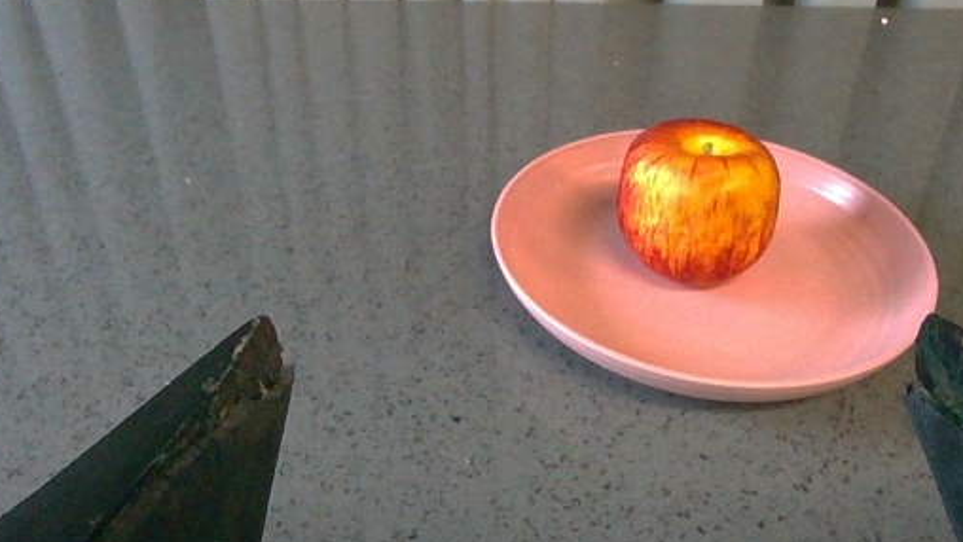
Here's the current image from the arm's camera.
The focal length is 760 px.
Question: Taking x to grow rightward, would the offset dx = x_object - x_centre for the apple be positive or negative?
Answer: positive

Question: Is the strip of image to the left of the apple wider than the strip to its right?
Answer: yes

